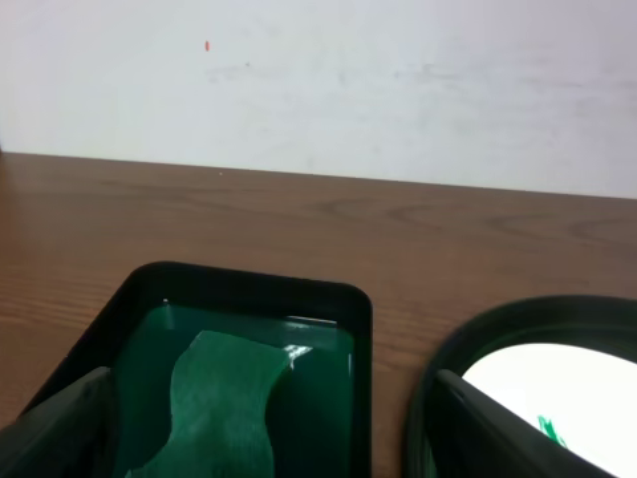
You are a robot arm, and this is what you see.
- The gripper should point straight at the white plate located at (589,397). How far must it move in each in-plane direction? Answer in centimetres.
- 20.9 centimeters right, 14.5 centimeters down.
